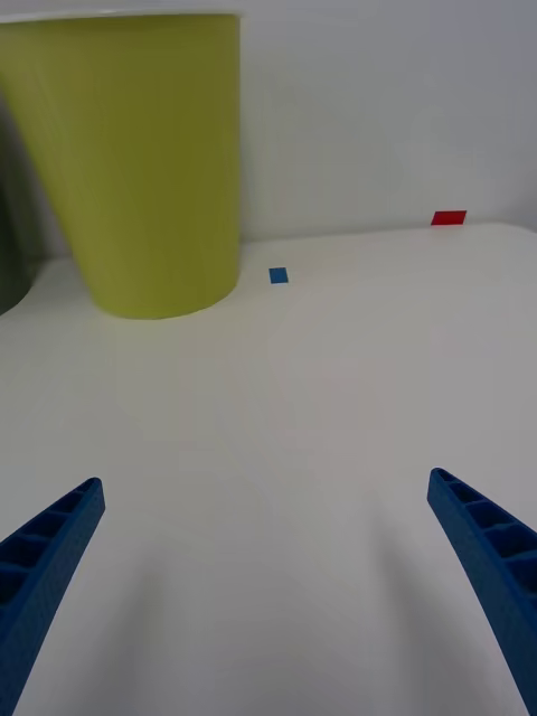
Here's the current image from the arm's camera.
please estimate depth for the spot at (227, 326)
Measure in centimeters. 40.5
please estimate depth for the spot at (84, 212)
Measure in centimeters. 35.6
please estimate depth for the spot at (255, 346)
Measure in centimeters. 37.6
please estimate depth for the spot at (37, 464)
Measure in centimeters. 28.0
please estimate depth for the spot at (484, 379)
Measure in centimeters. 32.9
